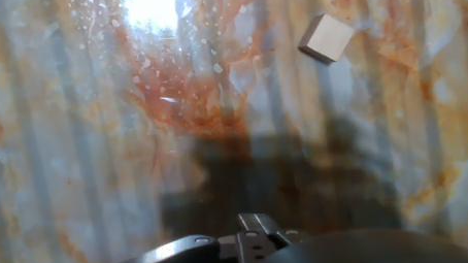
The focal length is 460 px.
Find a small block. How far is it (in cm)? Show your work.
Position in the image: (329, 33)
Endpoints: (315, 58), (336, 19)
Apparent span = √((336 - 315)² + (58 - 19)²) = 44 px
Real span ≈ 3.6 cm
Distance = focal length · real span / apparent span = 460 · 3.6 / 44 = 37.6 cm
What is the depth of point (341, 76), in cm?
42.2
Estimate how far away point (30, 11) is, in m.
0.41
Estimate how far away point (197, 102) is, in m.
0.42
